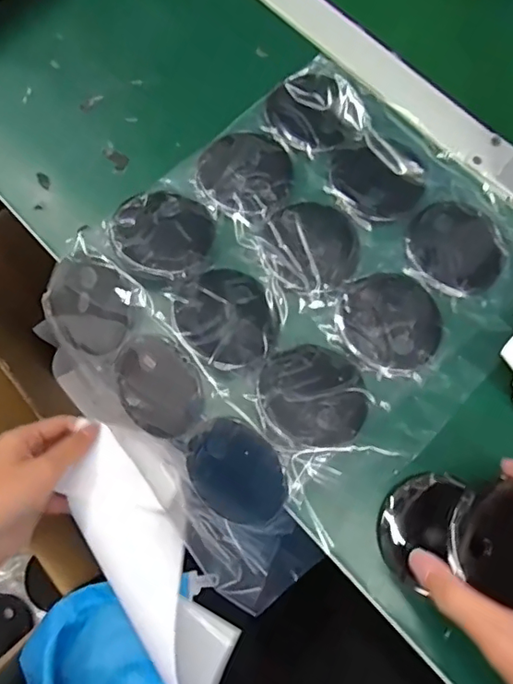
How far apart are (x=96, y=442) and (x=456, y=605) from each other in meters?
0.32

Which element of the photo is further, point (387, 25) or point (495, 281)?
point (387, 25)

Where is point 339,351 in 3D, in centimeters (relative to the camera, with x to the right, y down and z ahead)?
(6.0, 0.7, 38.2)

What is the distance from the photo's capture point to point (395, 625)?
34.2cm

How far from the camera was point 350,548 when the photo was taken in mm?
345

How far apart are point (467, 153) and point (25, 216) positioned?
0.36 meters

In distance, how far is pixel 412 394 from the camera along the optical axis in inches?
14.75

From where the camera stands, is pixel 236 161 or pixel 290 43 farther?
pixel 290 43

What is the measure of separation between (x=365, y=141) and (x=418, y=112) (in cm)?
5.9

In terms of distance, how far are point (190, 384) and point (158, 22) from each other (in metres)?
0.34

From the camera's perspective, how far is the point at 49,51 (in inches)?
18.41

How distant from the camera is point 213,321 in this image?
375mm

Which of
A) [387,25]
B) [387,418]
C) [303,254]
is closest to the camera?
[387,418]

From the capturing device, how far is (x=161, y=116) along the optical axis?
17.76 inches

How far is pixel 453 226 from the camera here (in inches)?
16.37

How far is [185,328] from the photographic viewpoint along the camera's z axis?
369 millimetres

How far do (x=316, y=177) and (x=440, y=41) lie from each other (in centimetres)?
71.8

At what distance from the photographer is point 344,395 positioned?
0.37 metres

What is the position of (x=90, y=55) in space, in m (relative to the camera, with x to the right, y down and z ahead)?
(-0.147, -0.254, 0.469)

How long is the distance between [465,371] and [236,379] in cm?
16.5

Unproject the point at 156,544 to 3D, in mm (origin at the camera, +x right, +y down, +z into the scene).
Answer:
(-81, 163, 426)

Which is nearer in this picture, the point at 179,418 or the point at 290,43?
the point at 179,418

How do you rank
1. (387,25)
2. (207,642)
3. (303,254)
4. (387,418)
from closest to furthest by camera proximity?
(387,418) → (303,254) → (207,642) → (387,25)
